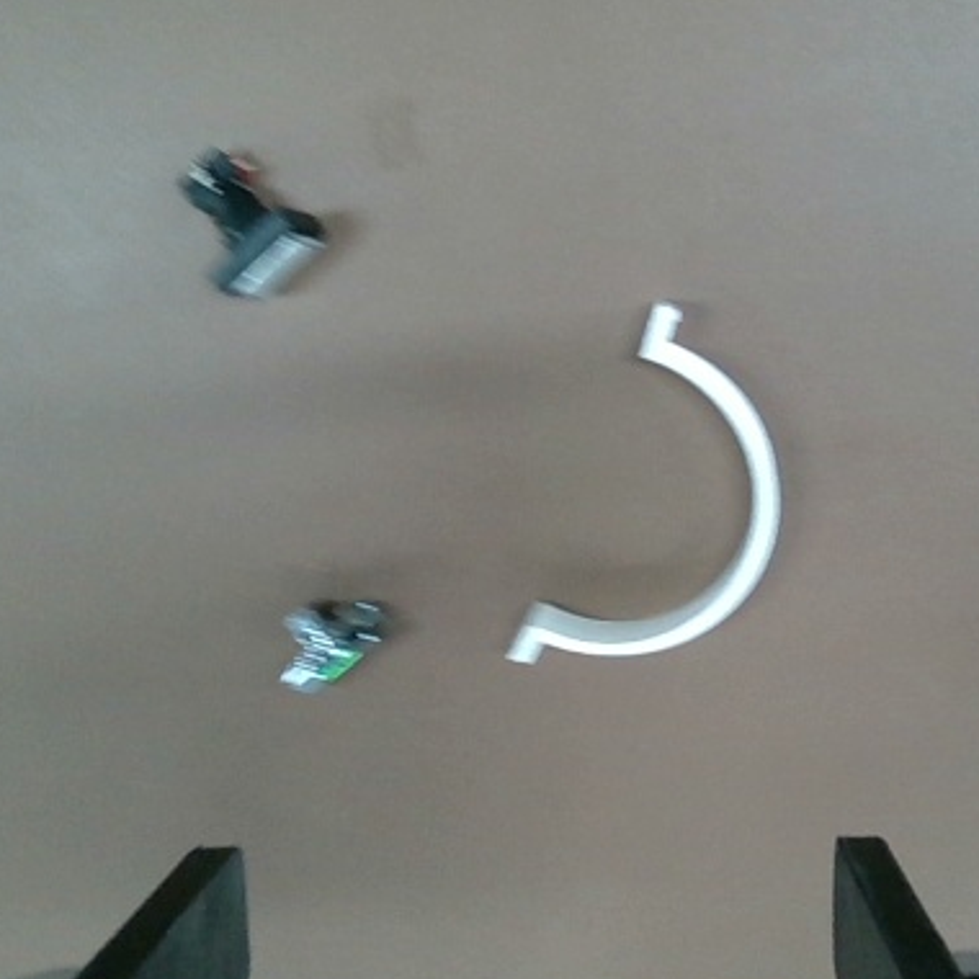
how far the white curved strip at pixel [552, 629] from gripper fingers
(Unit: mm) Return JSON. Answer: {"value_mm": 343}
